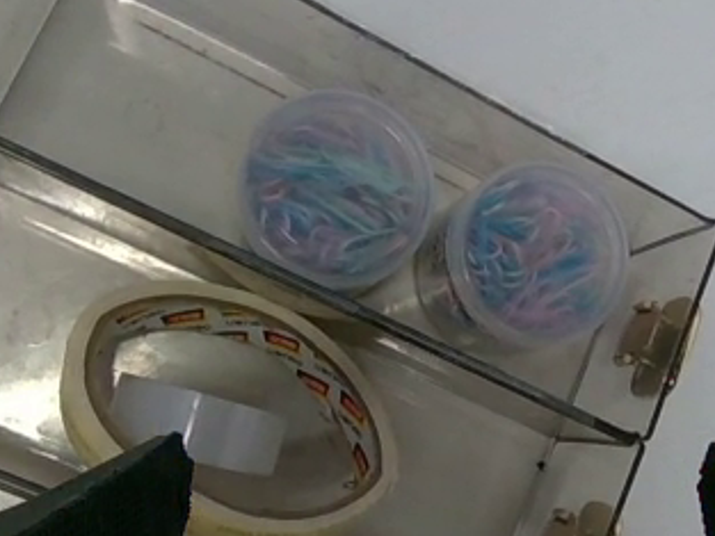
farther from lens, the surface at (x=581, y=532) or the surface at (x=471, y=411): surface at (x=471, y=411)
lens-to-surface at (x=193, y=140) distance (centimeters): 31.8
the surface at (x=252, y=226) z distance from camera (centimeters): 26.7
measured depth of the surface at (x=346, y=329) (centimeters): 30.4
